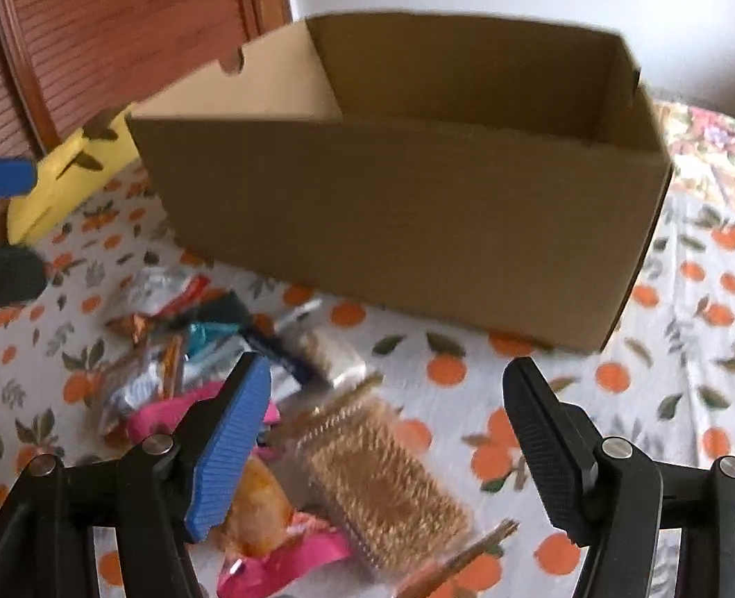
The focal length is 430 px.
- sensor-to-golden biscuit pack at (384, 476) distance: 17.0 centimetres
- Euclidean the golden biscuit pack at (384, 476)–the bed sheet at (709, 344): 20.6 centimetres
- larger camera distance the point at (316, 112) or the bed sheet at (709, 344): The point at (316, 112)
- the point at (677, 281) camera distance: 23.5 centimetres
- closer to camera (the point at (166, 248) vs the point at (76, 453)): The point at (76, 453)
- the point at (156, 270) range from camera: 29.2 centimetres
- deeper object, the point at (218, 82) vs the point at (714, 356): The point at (218, 82)
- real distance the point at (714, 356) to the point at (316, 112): 39.8 centimetres
